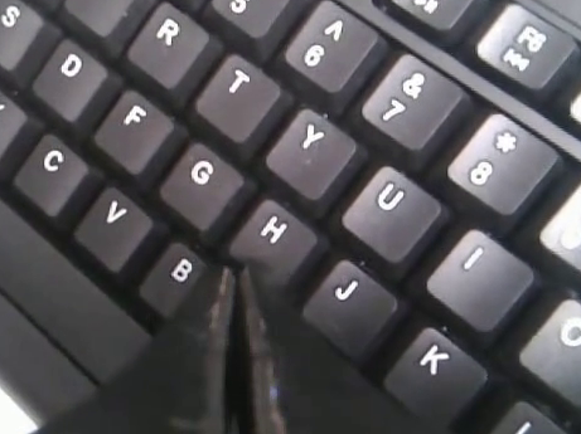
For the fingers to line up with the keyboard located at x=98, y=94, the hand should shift 3.0 cm left.
